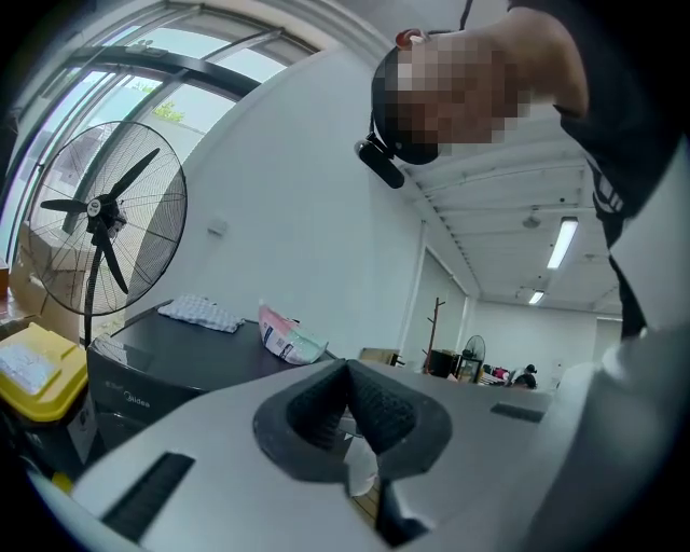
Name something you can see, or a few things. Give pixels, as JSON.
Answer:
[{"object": "pedestal fan", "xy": [108, 210]}]

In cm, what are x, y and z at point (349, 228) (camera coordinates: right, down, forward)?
(3.5, -43.2, 140.6)

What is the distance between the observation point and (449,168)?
4.937 ft

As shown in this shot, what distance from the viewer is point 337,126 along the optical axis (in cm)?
125.8

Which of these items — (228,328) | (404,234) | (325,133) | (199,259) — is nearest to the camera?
(228,328)

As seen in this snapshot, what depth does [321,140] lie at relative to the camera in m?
1.176

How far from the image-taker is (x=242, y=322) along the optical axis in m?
0.587

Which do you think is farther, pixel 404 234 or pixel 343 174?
pixel 404 234

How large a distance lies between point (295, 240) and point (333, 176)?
67.8 cm

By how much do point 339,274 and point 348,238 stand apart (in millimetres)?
328

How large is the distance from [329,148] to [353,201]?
53.2cm

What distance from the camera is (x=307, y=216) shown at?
45.98 inches

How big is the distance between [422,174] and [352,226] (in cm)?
127.7

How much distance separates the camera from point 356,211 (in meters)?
1.441

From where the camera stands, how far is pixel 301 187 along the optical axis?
43.96 inches

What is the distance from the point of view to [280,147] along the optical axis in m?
0.986

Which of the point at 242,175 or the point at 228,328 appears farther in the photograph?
the point at 242,175

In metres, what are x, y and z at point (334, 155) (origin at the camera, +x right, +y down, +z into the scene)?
(-0.100, -1.088, 1.264)
